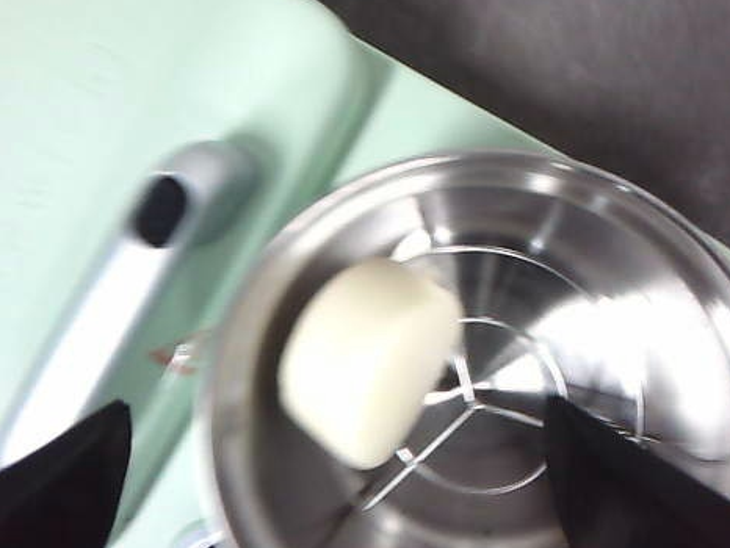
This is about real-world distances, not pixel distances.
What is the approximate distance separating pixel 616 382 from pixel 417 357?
0.209 feet

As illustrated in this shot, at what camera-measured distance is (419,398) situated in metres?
0.216

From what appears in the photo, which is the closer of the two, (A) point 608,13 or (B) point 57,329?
(B) point 57,329

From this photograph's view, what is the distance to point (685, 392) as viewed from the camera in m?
0.200

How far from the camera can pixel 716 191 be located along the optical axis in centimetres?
31.2

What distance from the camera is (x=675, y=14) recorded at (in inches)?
12.26

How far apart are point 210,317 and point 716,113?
0.231 metres

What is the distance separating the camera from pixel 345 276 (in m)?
0.213

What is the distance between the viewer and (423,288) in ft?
0.698

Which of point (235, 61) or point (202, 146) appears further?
point (235, 61)

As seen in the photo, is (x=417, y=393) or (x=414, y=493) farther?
(x=414, y=493)

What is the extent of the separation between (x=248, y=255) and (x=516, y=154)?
0.109 m

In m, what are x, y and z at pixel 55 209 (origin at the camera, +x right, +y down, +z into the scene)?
(-0.113, -0.024, 0.255)

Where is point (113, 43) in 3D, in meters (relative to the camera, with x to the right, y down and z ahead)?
(-0.091, -0.083, 0.250)

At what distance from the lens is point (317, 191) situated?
0.262 meters

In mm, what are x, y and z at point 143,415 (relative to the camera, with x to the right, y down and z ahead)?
(-81, 52, 257)

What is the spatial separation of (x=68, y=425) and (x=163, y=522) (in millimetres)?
88

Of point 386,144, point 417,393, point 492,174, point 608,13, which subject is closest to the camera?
point 492,174

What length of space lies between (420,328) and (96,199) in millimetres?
130

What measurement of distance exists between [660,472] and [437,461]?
16.4 centimetres

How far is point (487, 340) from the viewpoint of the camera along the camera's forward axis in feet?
0.825

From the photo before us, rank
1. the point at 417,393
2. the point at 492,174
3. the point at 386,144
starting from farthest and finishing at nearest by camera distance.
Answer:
the point at 386,144 → the point at 417,393 → the point at 492,174

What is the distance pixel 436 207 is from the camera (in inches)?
8.02
